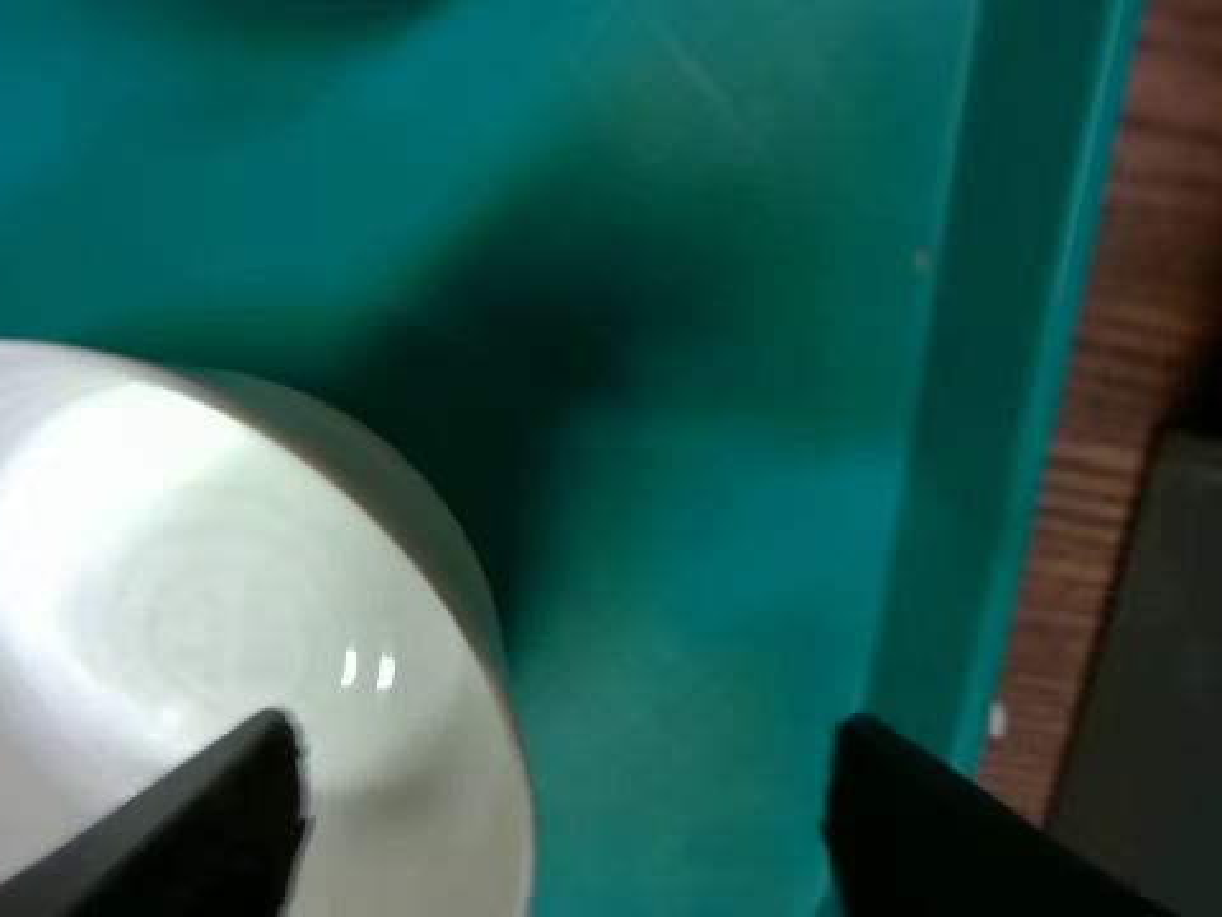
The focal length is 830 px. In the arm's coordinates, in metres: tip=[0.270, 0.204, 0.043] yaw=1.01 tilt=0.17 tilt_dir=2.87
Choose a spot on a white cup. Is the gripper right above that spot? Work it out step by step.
White cup: at (103, 548)
Going straight down, the gripper lands at: (577, 582)
Gap right in the image ≈ -0.081 m
Gap up in the image ≈ 0.006 m
Image right, in the arm's axes = (cos(yaw), sin(yaw)) = (cos(1.01), sin(1.01)) = (0.532, 0.847)
Image up, in the arm's axes = (-sin(yaw), cos(yaw)) = (-0.847, 0.532)
Move = gap right × image right + gap up × image up = -0.081 × (0.532, 0.847) + 0.006 × (-0.847, 0.532) = (-0.048, -0.065) m
Goal = tip + move = (0.270, 0.204) + (-0.048, -0.065) = (0.222, 0.139) m
Distance to move = √((-0.048)² + (-0.065)²) = 0.081 m
Lined up (within 0.02 m)? 0.081 ≥ 0.02, so no
